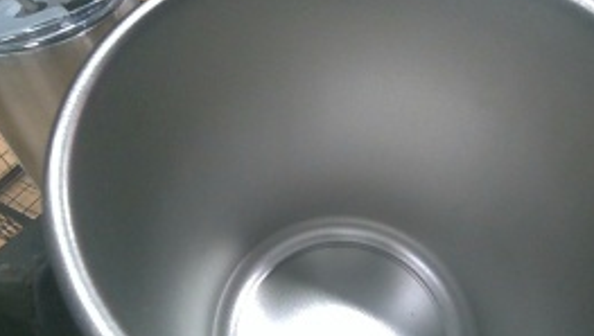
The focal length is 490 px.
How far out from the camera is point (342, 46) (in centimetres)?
10.2

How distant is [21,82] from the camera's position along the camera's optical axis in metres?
0.216

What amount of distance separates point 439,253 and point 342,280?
0.086 feet

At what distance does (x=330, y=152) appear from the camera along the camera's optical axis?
4.79 inches

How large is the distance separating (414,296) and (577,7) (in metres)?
0.077

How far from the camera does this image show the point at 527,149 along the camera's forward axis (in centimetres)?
9.7

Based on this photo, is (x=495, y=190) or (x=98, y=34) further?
(x=98, y=34)

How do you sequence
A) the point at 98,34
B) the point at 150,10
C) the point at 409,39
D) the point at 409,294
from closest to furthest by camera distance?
the point at 150,10
the point at 409,39
the point at 409,294
the point at 98,34

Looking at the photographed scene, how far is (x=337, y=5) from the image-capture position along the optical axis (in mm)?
97

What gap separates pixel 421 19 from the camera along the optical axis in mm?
97

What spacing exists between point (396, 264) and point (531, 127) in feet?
0.178

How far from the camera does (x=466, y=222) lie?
4.57 inches

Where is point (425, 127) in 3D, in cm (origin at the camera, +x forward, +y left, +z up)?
(11.2, -3.0, 0.9)

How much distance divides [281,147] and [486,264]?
0.181 ft

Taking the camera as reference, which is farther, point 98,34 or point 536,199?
point 98,34

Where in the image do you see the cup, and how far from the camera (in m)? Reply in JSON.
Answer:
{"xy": [385, 172], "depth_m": 0.124}

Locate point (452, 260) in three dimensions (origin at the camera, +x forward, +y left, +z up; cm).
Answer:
(12.3, -4.0, -2.3)

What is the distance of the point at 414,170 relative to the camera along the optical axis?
4.72 inches
